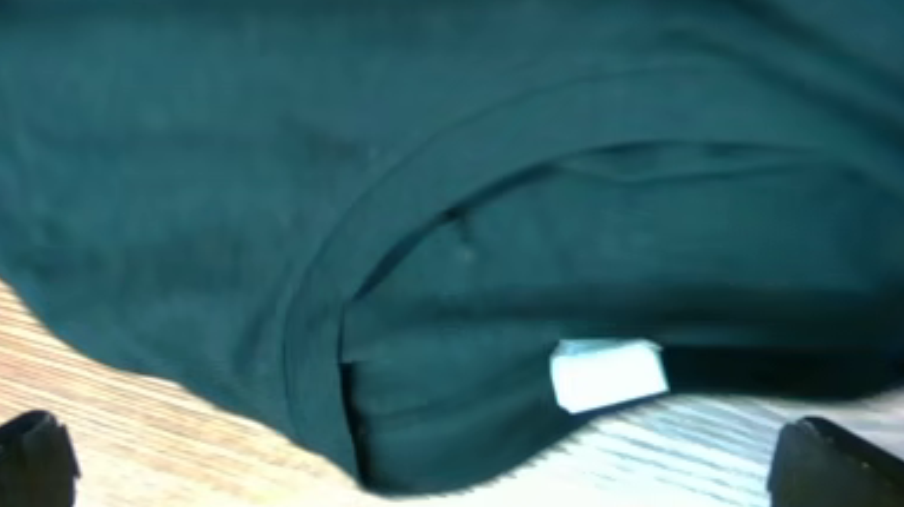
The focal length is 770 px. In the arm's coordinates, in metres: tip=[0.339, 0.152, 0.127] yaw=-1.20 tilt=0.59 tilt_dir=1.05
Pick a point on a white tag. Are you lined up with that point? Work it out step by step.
White tag: at (607, 369)
Spot straight below the gripper: (606, 308)
Offset right in the image ≈ 0.001 m
Offset up in the image ≈ -0.017 m
Image right, in the arm's axes = (cos(yaw), sin(yaw)) = (cos(-1.20), sin(-1.20)) = (0.362, -0.932)
Image up, in the arm's axes = (-sin(yaw), cos(yaw)) = (0.932, 0.362)
Move = offset right × image right + offset up × image up = 0.001 × (0.362, -0.932) + (-0.017) × (0.932, 0.362) = (-0.015, -0.007) m
Target = tip + move = (0.339, 0.152) + (-0.015, -0.007) = (0.324, 0.145) m
Distance to move = √((-0.015)² + (-0.007)²) = 0.017 m
Lined up (within 0.02 m)? 0.017 < 0.02, so yes
